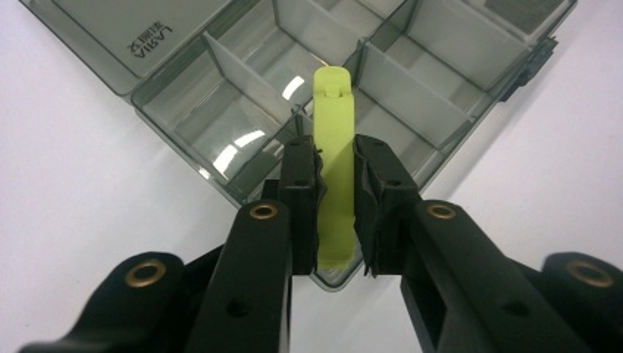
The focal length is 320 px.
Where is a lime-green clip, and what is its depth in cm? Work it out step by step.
Pixel: (334, 102)
Opposite edges: (332, 66), (335, 268)
Size in the image = √((335 - 332)² + (268 - 66)²) = 202 px
Actual size ≈ 6.2 cm
Depth = focal length · actual size / size in the image = 320 · 6.2 / 202 = 9.8 cm
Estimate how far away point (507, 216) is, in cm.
17.5
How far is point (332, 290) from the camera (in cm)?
13.0
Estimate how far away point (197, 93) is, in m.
0.192
